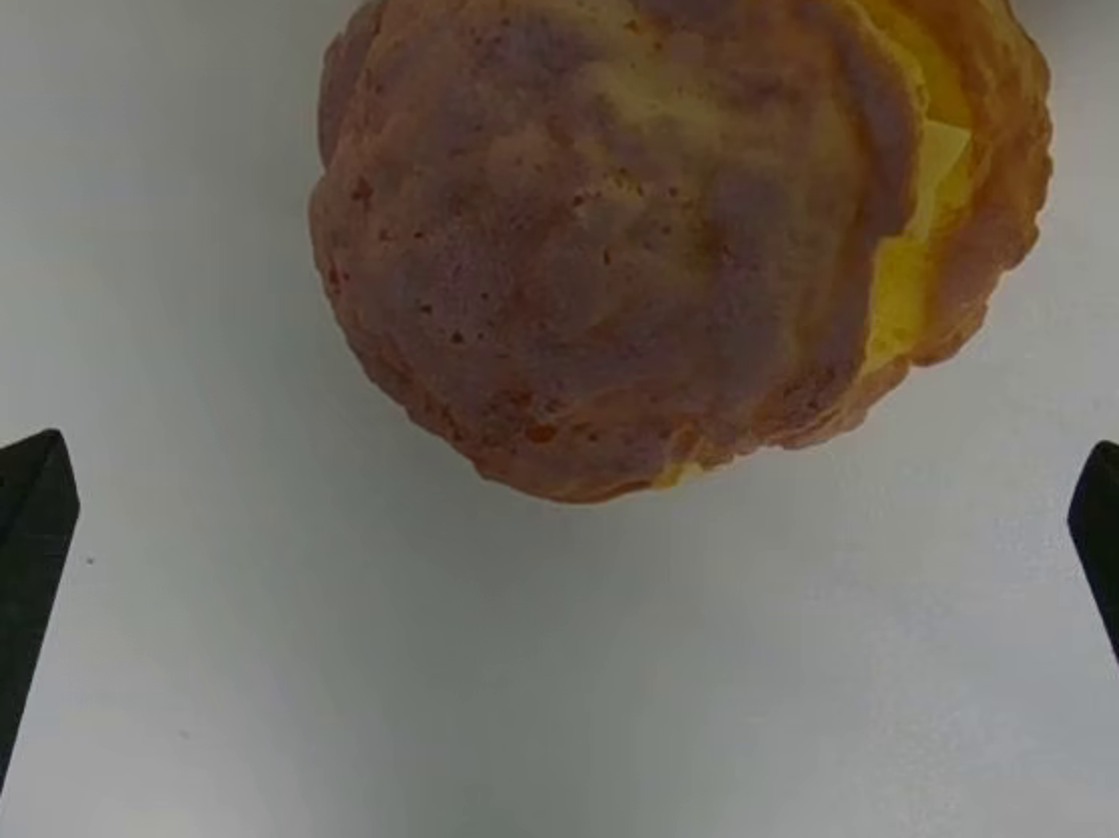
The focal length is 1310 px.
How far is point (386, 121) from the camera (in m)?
0.12
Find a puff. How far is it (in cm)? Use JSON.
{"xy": [678, 141], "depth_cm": 11.1}
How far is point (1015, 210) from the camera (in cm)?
13.3
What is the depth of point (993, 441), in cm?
18.6
